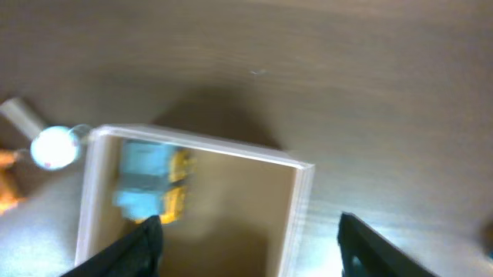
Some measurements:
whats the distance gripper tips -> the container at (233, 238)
0.247 m.
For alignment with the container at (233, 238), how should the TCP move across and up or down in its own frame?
Left 0.015 m, down 0.181 m.
